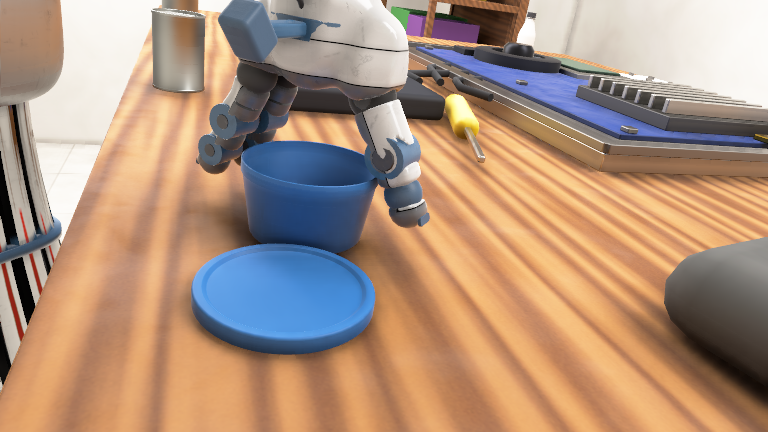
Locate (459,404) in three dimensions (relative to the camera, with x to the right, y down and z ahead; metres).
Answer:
(0.032, 0.081, 0.238)

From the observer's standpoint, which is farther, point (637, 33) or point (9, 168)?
point (637, 33)

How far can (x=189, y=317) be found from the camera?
0.27 metres

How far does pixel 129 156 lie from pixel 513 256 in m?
0.31

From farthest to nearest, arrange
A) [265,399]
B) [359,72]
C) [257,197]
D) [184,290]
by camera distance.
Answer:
1. [257,197]
2. [359,72]
3. [184,290]
4. [265,399]

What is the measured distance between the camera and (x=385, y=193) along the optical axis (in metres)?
0.34

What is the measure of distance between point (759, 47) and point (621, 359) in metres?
2.42

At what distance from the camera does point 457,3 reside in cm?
209.8

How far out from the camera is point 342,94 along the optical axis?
674mm

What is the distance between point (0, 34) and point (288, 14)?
618 millimetres

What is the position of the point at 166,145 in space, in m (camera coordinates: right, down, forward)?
(-0.192, -0.062, 0.489)

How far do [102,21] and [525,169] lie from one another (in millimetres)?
2491

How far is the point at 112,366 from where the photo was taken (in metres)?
0.23

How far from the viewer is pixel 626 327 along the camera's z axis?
1.040 feet

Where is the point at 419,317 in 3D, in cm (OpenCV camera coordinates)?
(1.9, 5.4, 29.6)

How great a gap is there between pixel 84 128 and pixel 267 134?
263.3cm

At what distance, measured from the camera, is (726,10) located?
229.4 centimetres

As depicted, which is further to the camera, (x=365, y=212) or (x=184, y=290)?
(x=365, y=212)

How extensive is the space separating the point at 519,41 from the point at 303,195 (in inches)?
66.06

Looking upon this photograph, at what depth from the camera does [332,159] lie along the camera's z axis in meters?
0.40

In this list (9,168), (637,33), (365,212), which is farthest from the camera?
(637,33)

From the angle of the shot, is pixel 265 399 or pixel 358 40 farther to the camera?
pixel 358 40

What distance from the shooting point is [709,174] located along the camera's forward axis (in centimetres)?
67.1
